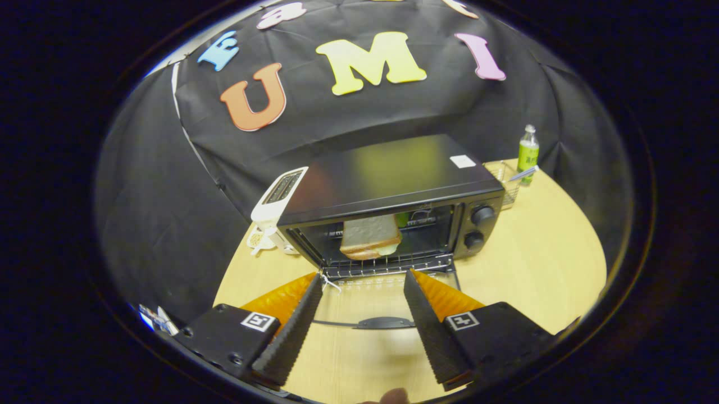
> So how far away from us is the spot at <272, 93> in this picture, in centimetres?
Approximately 49.1 cm.
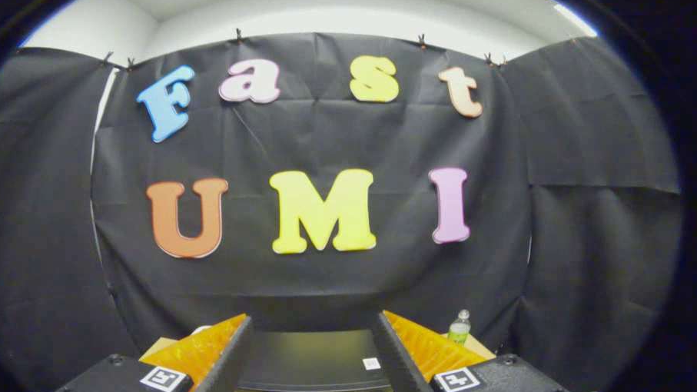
> So how far away from us is the plastic bottle near <458, 325> in this picture, in centimetres?
Approximately 54.1 cm.
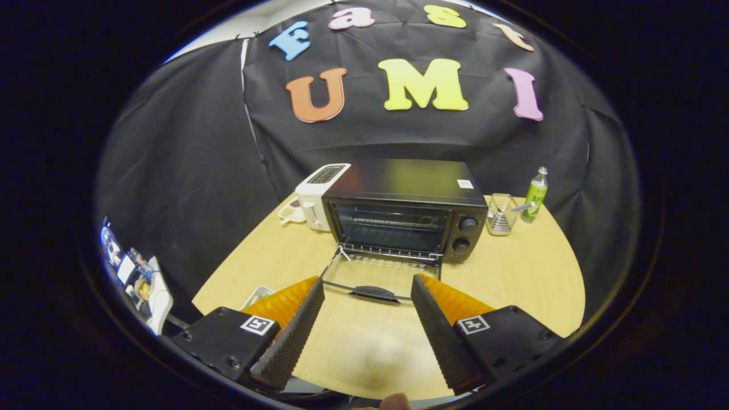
> So how far away from us is the white toaster near <316, 196> in this picture, in centimetres?
Approximately 47.1 cm.
